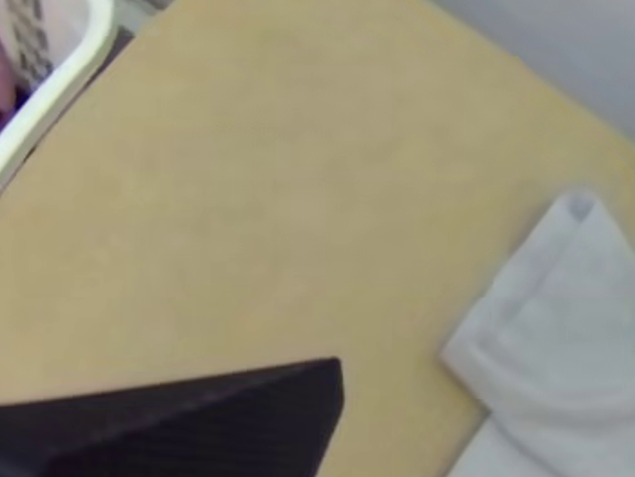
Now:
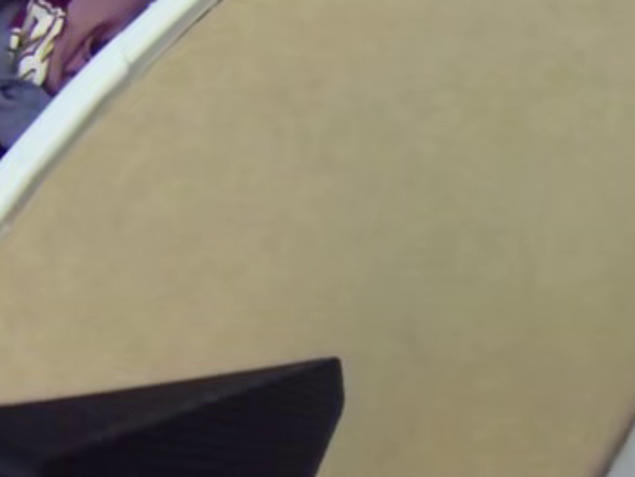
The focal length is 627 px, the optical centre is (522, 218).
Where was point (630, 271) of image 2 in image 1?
[348, 452]
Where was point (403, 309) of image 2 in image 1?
out of view
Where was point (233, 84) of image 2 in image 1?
out of view
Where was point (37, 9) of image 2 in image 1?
out of view
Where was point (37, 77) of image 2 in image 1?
out of view
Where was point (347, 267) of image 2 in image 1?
hidden
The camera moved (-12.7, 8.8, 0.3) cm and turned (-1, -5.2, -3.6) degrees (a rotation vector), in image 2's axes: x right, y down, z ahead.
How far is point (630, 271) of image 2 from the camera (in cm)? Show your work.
Match in image 1: (348, 452)
Lens distortion: too large to triangulate
Depth by eye ~ 31.6 cm
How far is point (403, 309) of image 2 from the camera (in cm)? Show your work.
Match in image 1: out of view, so can't triangulate
Depth by eye ~ 27.2 cm
